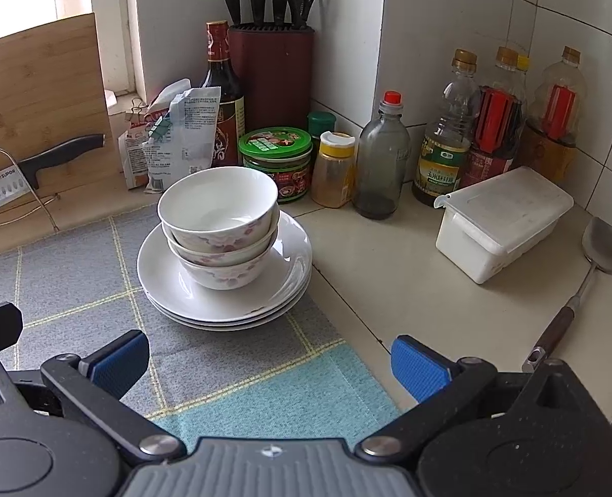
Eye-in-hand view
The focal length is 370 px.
> Could you figure out which of the grey checked cloth at (72, 291) and the dark red knife block at (272, 73) is farther away?
The dark red knife block
> Could you work out the distance between the beige desk at (386, 285) and point (47, 293) in centimetres?
39.7 centimeters
> Which object lies further away from the lens, the green-lidded jar at (277, 154) or point (476, 331)?
The green-lidded jar at (277, 154)
> Along the viewing direction, how far away is the metal spatula at (588, 270) in centimetres?
47.1 centimeters
